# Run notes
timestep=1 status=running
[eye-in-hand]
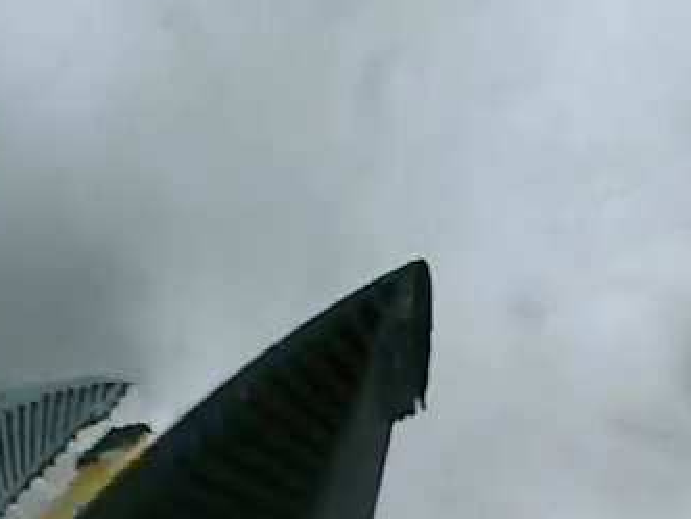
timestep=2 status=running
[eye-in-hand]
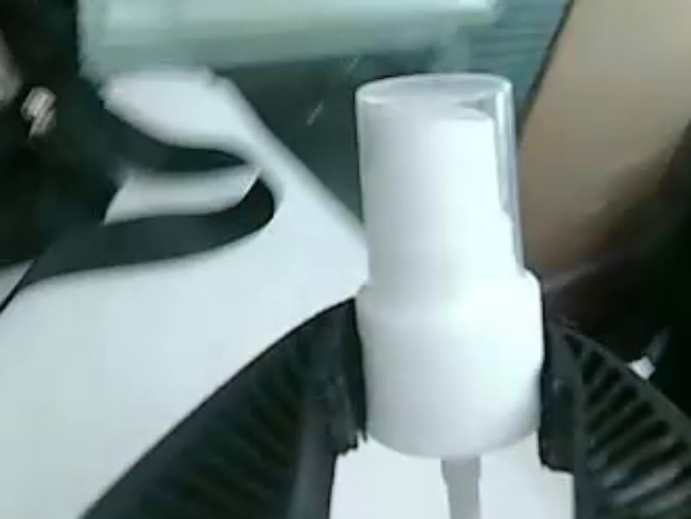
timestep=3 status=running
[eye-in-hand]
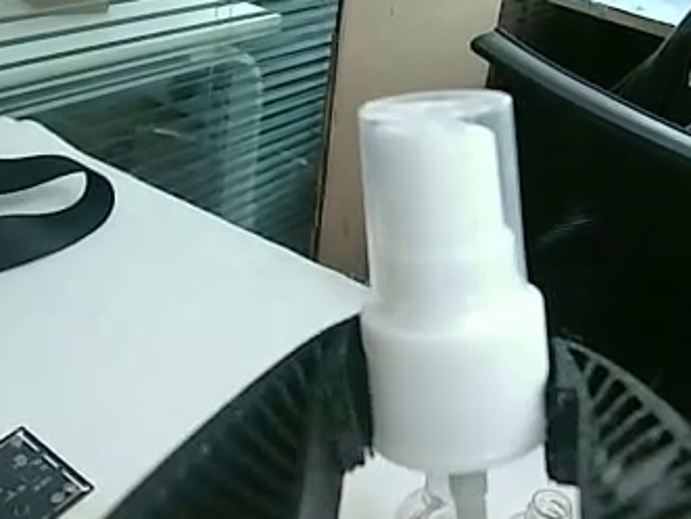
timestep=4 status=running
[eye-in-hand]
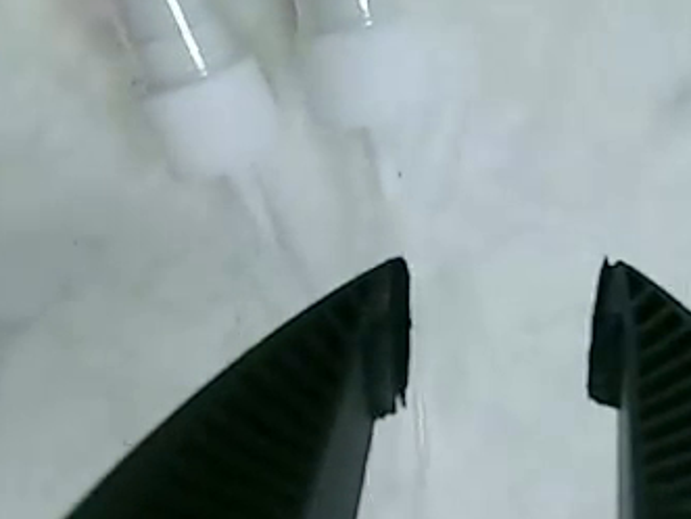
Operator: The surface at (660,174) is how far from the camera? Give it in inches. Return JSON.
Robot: {"result_in": 9}
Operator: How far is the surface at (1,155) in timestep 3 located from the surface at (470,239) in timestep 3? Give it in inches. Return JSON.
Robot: {"result_in": 31}
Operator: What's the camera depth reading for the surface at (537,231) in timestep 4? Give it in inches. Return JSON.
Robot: {"result_in": 9}
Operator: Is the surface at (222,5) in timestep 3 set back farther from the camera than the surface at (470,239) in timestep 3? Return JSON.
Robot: {"result": true}
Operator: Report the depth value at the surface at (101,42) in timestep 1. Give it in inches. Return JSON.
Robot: {"result_in": 10}
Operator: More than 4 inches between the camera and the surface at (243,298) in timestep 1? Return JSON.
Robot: {"result": true}
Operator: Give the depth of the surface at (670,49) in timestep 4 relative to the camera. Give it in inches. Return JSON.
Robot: {"result_in": 8}
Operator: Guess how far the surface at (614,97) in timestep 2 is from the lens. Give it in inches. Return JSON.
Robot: {"result_in": 50}
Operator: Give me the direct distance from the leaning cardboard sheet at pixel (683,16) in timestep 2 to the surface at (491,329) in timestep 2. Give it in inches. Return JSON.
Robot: {"result_in": 49}
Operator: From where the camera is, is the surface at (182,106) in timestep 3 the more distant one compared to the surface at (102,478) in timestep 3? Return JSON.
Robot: {"result": true}
